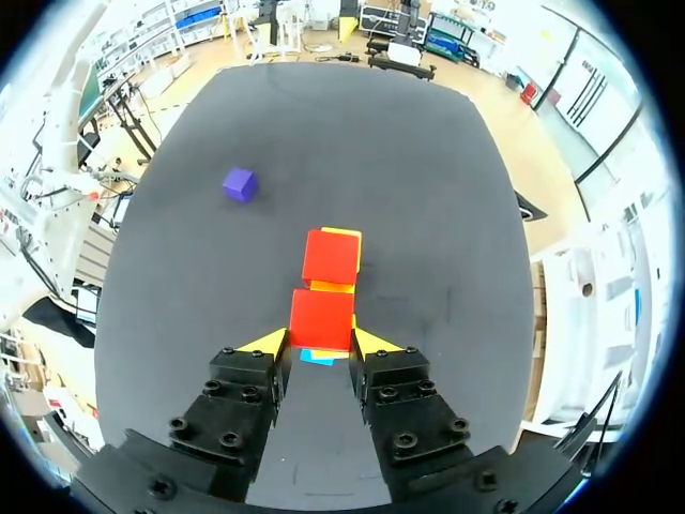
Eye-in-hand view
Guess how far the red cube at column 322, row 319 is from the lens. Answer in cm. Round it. 11cm
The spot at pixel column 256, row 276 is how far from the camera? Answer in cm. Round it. 24cm
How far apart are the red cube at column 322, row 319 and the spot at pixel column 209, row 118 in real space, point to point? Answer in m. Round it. 0.43m
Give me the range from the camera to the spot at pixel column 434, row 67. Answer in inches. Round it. 58in
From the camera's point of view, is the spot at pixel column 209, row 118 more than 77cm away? no
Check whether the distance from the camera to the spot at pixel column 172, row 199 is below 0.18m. no
